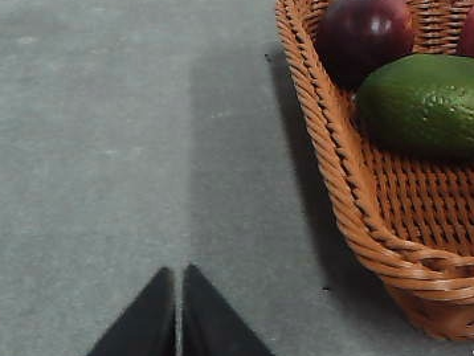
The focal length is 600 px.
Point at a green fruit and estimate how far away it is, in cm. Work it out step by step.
Pixel: (448, 106)
Edges: (443, 54), (443, 156)
Size in the image = 156 − 54 = 102 px
Real size ≈ 5.4 cm
Depth = focal length × real size / size in the image = 600 × 5.4 / 102 = 31.8 cm
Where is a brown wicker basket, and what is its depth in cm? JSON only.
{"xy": [412, 215], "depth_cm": 29.4}
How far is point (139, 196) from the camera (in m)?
0.34
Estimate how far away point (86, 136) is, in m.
0.39
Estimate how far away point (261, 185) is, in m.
0.34
